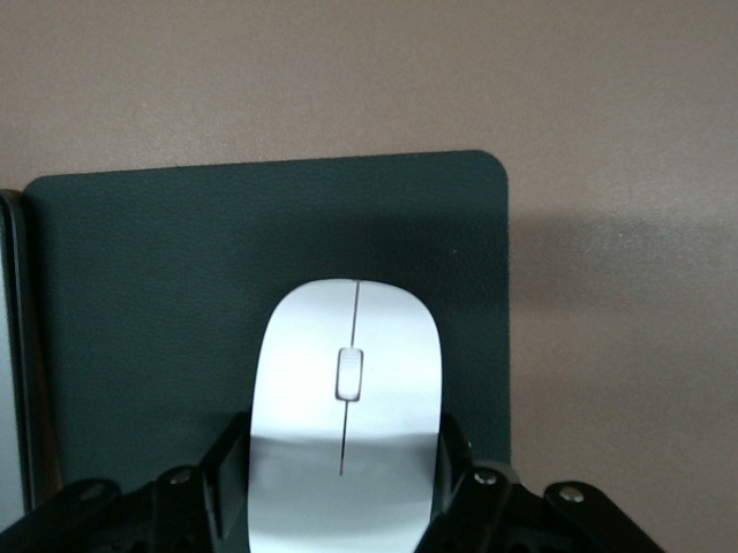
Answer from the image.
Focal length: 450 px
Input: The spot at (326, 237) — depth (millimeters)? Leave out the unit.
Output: 149
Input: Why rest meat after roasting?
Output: To help it keep its juices
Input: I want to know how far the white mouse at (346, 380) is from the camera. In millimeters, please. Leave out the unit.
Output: 128
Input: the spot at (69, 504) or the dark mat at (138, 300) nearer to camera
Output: spot at (69, 504)
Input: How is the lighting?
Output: Dim and uneven, with shadows
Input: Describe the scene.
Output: A white computer mouse sits on a dark green mat on a tan surface, with black gripper fingers on either side of it. Part of a dark-edged object is visible at the left edge.
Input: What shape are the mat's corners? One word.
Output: Rounded
